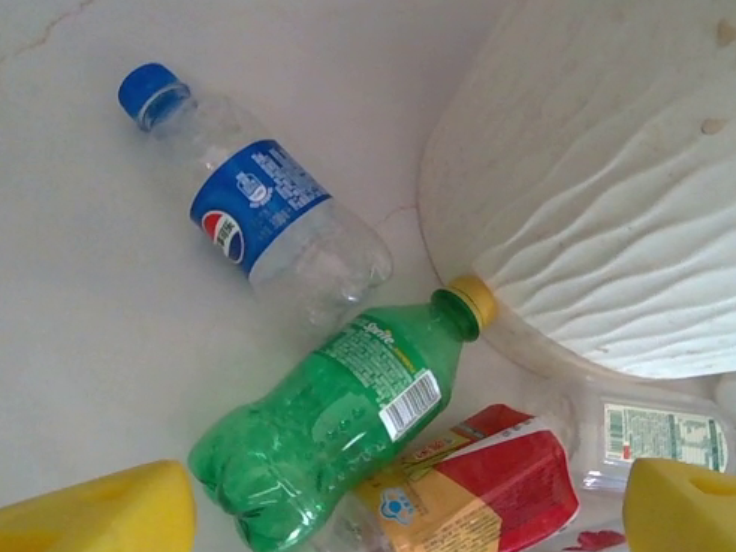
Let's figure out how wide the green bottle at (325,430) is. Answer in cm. The green bottle at (325,430) measures 5.7 cm across.
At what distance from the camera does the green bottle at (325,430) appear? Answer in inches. The distance from the camera to the green bottle at (325,430) is 9.3 in.
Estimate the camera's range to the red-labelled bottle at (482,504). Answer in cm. From the lens, the red-labelled bottle at (482,504) is about 24.6 cm away.
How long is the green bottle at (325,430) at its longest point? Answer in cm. The longest visible dimension of the green bottle at (325,430) is 15.2 cm.
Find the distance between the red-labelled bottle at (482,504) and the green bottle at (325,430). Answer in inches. The estimated distance from the green bottle at (325,430) to the red-labelled bottle at (482,504) is 2.9 in.
